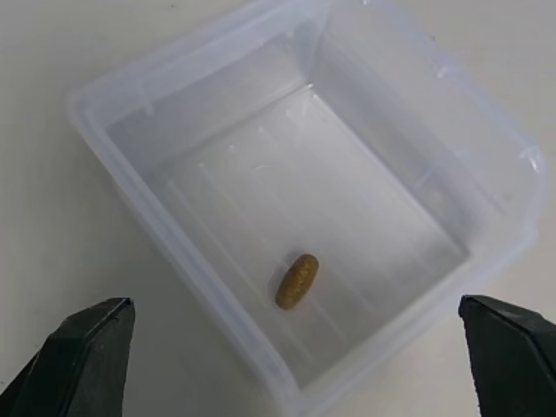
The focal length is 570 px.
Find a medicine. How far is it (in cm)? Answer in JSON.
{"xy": [298, 281], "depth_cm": 18.4}
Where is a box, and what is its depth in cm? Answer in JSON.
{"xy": [233, 111], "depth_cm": 21.0}
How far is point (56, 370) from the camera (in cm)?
9.4
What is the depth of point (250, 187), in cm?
20.5
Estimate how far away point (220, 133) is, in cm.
20.9
